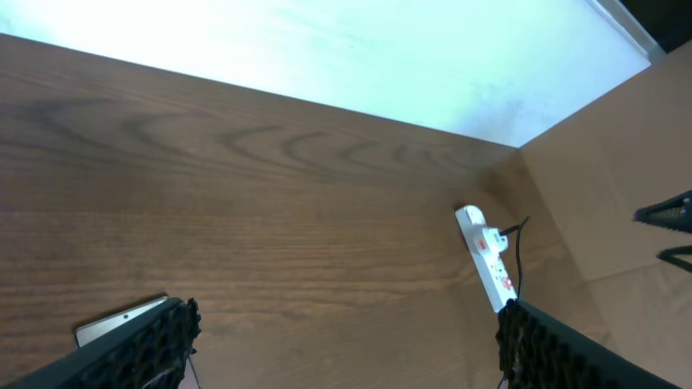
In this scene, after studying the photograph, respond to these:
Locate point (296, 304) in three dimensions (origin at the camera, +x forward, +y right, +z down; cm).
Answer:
(42.9, -6.4, 13.4)

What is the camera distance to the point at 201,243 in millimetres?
397

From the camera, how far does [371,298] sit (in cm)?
49.7

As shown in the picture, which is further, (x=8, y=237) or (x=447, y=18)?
(x=447, y=18)

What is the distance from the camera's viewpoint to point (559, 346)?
0.070m

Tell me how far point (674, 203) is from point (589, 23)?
353mm

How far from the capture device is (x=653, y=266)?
2.676 ft

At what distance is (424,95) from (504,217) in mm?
357

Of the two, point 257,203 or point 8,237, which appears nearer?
point 8,237

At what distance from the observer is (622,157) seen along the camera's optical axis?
2.779 feet

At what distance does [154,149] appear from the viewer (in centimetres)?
41.6

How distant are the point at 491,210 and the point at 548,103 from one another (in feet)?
1.034

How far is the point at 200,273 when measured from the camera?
0.382 metres

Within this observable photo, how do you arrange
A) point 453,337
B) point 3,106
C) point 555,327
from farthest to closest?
point 453,337, point 3,106, point 555,327

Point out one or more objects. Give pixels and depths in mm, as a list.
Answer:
- white wall (357,54): 546 mm

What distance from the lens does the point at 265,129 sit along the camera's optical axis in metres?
0.530

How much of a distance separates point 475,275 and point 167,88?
1.949 ft

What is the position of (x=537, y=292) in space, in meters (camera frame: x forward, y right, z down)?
(0.759, 0.411, 0.212)
